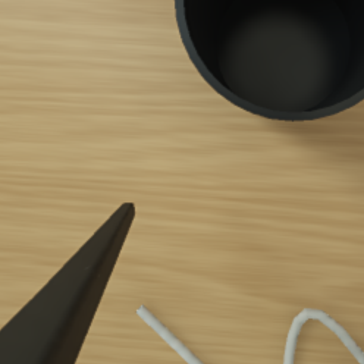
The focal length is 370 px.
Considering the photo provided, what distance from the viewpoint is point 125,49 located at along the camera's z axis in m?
0.221

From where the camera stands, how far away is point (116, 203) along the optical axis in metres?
0.239

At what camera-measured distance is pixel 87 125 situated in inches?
9.22

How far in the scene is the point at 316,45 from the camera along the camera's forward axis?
0.193 metres

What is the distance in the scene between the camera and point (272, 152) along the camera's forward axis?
212 mm
